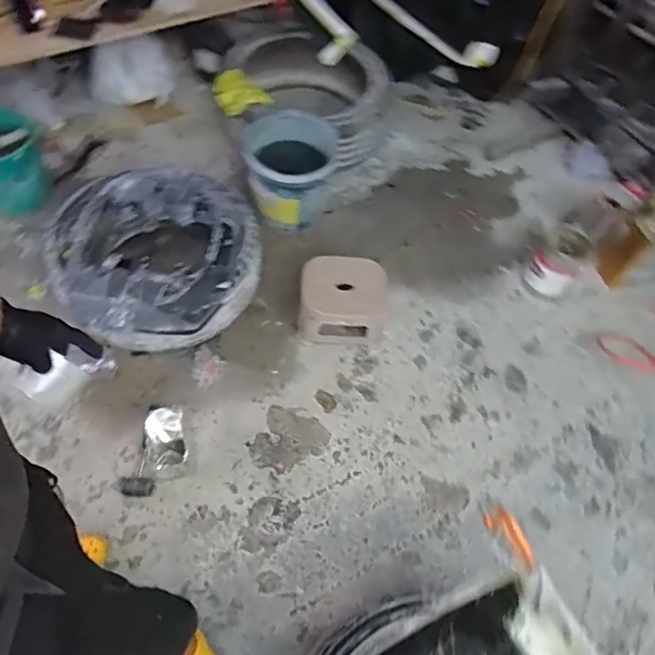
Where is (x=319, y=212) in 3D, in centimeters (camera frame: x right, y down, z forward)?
(-3.1, -42.8, 188.8)

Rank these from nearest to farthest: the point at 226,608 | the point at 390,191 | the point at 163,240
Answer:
1. the point at 226,608
2. the point at 163,240
3. the point at 390,191

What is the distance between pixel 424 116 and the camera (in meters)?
2.315

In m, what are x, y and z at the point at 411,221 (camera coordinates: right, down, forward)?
(0.325, -0.412, 1.964)

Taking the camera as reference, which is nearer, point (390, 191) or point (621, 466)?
point (621, 466)

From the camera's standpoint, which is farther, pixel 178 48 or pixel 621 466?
pixel 178 48

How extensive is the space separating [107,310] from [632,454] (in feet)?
5.047

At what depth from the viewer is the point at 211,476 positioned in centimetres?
134.9

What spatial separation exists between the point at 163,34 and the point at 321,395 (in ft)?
5.571

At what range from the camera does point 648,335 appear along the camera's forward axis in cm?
176.1

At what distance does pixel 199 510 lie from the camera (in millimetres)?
1302

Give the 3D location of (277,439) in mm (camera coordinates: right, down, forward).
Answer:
(-139, 315, 1422)

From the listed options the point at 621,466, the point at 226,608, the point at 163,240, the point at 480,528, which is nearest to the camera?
the point at 226,608

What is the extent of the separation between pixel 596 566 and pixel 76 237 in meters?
1.707

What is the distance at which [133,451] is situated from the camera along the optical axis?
1.361 metres

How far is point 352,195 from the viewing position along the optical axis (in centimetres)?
197.9

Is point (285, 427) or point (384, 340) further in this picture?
point (384, 340)

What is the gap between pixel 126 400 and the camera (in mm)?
1422

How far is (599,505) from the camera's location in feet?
4.558

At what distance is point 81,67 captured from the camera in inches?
77.57

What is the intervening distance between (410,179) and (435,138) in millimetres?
339

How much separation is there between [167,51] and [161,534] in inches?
77.26

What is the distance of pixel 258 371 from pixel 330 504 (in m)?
0.444
